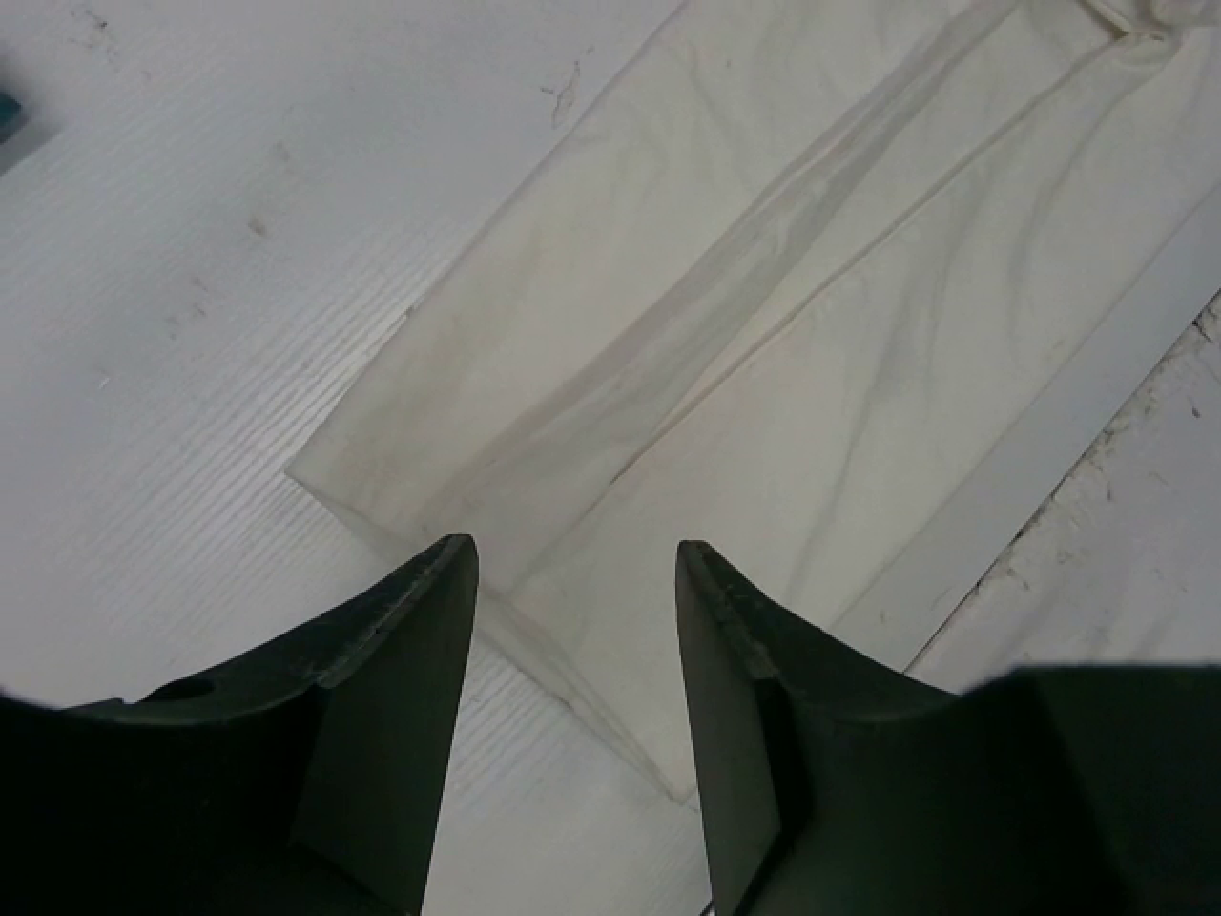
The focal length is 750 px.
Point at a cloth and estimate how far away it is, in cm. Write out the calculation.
Pixel: (832, 229)
Edge pixels: (591, 111), (985, 455)
Size in the image = √((985 - 591)² + (455 - 111)²) = 523 px
True size ≈ 23.7 cm
Depth = focal length × true size / size in the image = 750 × 23.7 / 523 = 34.0 cm
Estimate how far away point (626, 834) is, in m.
0.318
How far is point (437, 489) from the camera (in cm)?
29.6
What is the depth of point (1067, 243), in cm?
35.7
